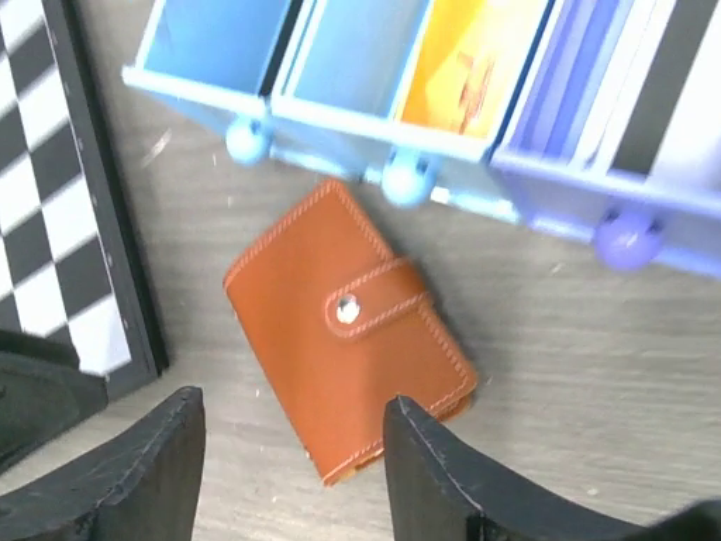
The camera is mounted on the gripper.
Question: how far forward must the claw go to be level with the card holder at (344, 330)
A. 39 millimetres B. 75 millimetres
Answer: B

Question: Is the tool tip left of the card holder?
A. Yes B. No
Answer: A

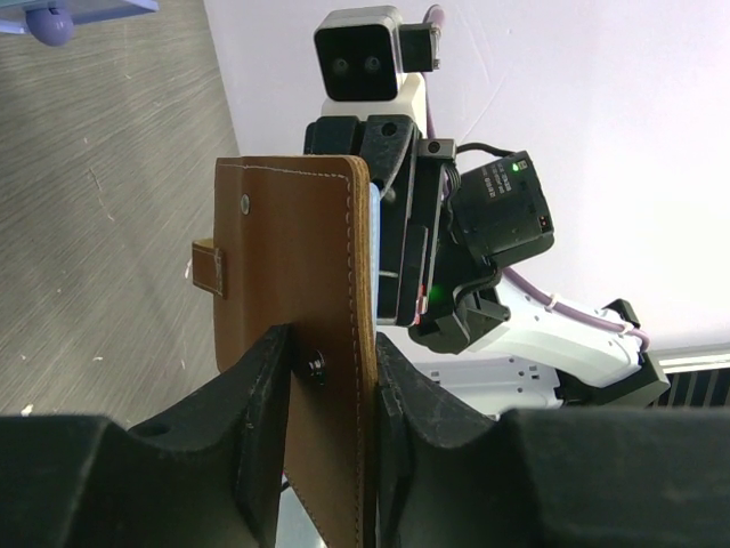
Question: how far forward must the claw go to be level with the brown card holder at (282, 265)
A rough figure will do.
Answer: 8 millimetres

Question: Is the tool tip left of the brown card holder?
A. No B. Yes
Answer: A

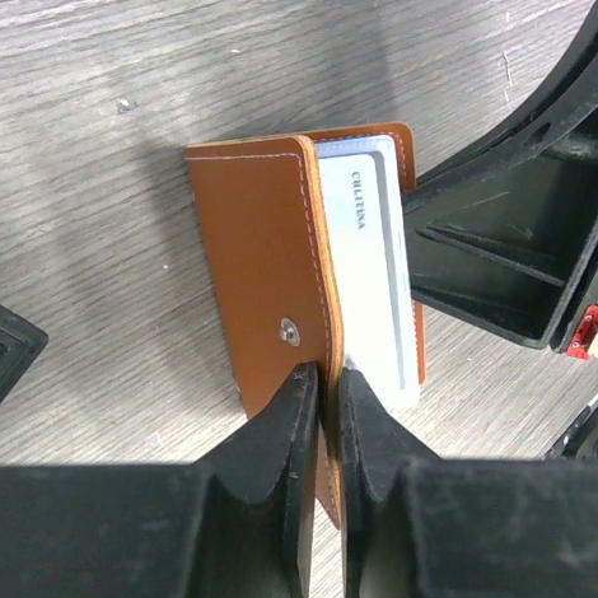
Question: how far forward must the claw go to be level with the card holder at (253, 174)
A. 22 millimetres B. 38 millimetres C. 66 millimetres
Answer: B

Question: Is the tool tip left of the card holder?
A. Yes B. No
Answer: B

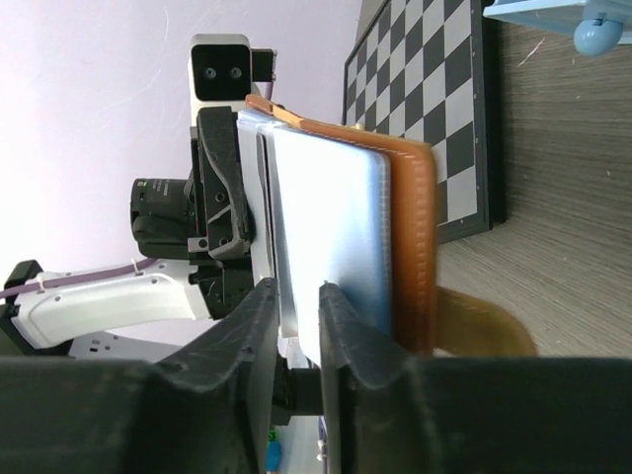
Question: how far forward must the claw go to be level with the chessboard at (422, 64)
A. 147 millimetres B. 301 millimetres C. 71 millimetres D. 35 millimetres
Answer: B

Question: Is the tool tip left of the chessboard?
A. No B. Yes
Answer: B

